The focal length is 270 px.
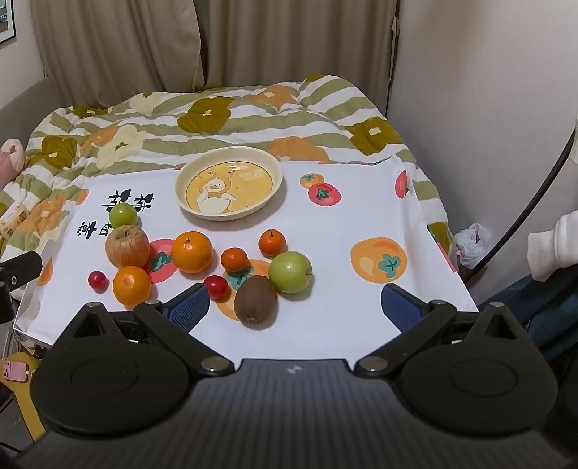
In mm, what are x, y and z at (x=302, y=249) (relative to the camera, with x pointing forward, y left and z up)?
(400, -15, -41)

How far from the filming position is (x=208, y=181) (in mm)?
497

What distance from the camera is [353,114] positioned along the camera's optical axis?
1054 millimetres

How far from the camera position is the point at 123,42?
1008mm

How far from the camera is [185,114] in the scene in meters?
1.091

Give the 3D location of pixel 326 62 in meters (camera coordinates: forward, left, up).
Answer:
(1.311, -0.188, 0.890)

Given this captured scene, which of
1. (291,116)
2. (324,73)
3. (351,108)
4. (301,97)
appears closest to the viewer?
(291,116)

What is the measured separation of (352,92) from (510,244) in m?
0.891

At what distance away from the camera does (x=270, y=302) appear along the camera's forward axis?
314 millimetres

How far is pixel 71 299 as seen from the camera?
0.317m

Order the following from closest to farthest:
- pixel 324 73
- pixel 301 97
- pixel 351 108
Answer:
pixel 351 108
pixel 301 97
pixel 324 73

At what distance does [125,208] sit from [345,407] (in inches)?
18.30

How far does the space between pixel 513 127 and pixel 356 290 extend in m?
0.698

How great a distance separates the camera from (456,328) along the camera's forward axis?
0.074 meters

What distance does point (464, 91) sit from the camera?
74.6cm

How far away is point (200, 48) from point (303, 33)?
544 mm

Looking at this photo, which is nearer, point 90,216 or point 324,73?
point 90,216

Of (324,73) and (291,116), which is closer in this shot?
(291,116)

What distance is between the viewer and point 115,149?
0.935m

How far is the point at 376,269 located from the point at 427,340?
1.076 ft

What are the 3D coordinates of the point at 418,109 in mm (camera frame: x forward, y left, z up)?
(1105, -599, 537)

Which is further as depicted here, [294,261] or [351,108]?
[351,108]

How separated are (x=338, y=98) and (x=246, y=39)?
0.608m
